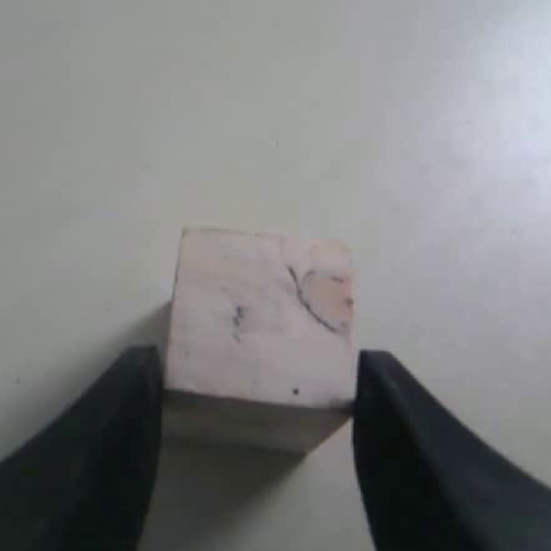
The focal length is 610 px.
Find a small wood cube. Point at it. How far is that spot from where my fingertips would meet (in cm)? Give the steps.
Where the fingertips would meet: pixel (266, 394), depth ≈ 12.0 cm
Small wood cube: pixel (261, 358), depth ≈ 11.2 cm
Ahead = object depth − fingertip depth = 11.2 − 12.0 = -0.8 cm
Right of the fingertips ≈ -0.1 cm
Down from the fingertips ≈ -0.9 cm
Distance = √(ahead² + right² + down²) = √((-0.8)² + (-0.1)² + (-0.9)²) = 1.2 cm
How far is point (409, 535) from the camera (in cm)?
8.1
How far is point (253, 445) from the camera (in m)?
0.15
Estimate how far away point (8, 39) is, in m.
0.21
